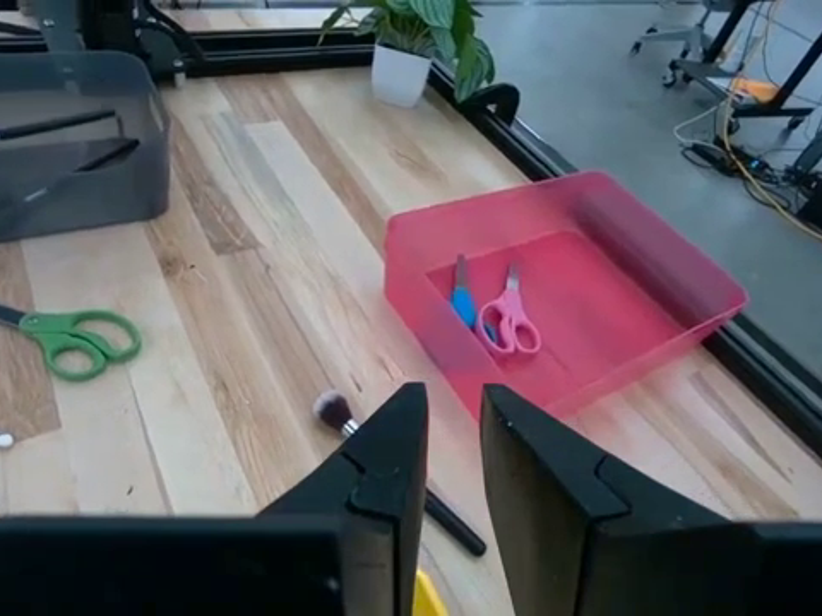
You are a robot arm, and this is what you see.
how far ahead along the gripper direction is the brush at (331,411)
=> 22.2 centimetres
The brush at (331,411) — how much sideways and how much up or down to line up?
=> 5.8 centimetres left, then 13.4 centimetres down
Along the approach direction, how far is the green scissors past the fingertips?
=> 24.7 centimetres
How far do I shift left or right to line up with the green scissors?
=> 24.3 centimetres left
